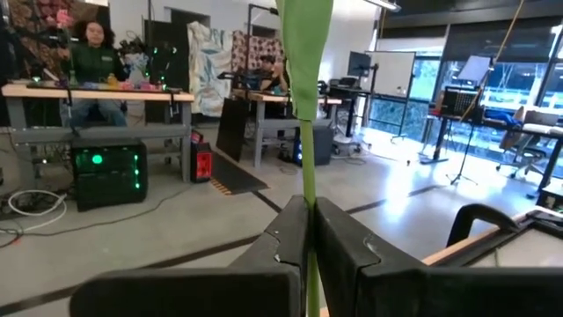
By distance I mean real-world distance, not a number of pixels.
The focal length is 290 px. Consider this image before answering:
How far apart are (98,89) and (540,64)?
16.897ft

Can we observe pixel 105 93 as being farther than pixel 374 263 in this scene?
Yes

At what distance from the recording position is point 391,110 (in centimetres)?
533.2

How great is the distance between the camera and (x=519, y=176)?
376.5 cm

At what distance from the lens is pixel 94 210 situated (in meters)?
2.16

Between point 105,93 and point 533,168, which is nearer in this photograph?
point 105,93

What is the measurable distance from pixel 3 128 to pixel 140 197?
2106 mm

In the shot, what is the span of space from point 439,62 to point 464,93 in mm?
1368

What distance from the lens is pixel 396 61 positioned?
512.7 centimetres

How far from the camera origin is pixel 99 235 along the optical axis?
1860 mm

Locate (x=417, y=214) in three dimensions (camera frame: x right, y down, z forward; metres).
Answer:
(1.194, 0.478, 2.550)

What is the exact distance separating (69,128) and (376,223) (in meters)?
2.49

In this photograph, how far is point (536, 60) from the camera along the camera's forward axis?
3.80 metres

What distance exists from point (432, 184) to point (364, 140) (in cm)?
178.0

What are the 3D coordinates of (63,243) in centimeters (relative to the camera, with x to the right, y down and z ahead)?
(-137.2, 51.1, 175.2)

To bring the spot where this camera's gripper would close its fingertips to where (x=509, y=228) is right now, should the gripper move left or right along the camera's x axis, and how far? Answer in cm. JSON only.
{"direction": "right", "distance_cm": 41.5}

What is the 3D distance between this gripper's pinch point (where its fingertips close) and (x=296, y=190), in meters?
2.73

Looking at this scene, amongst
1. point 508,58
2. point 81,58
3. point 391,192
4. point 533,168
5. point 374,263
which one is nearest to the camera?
point 374,263

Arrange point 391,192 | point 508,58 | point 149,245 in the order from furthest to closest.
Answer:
point 508,58 → point 391,192 → point 149,245

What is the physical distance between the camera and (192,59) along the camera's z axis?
14.855ft

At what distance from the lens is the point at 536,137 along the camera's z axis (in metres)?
3.43

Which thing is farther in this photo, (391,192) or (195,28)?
(195,28)

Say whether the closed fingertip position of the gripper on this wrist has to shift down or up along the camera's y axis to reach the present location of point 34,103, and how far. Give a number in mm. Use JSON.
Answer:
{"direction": "up", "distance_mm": 458}

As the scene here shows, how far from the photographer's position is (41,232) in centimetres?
184.2

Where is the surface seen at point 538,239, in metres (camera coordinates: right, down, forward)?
(0.488, 0.151, 0.541)

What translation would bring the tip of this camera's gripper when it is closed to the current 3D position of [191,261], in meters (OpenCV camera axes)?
(-0.565, 0.576, 1.582)

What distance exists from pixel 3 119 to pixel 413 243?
4.21 meters
